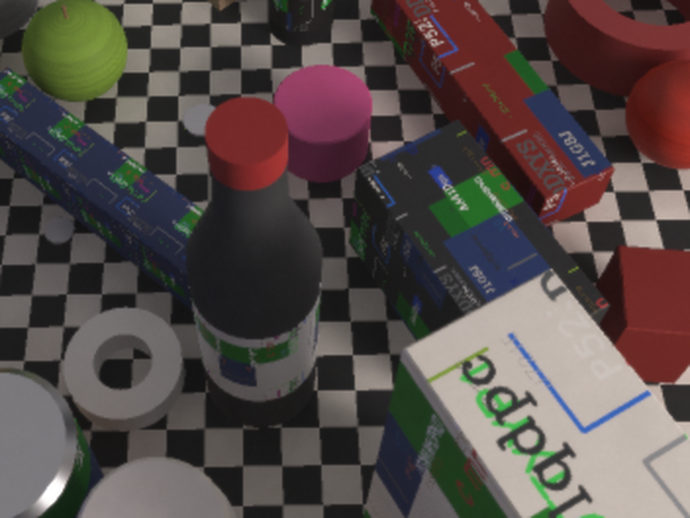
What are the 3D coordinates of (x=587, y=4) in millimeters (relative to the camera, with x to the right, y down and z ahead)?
(149, -157, 642)

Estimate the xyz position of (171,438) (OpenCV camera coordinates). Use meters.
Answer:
(-0.093, 0.095, 0.547)

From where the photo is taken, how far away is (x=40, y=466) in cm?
42.5

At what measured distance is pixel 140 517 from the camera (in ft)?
1.360

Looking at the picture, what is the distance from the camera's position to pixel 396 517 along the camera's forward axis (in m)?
0.462

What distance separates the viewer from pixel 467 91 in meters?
0.618

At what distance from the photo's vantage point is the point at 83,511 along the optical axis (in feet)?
1.359

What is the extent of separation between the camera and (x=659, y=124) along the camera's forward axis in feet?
1.982

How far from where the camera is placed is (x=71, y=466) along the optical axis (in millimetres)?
429

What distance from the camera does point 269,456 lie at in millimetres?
546

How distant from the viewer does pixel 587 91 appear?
0.671 meters
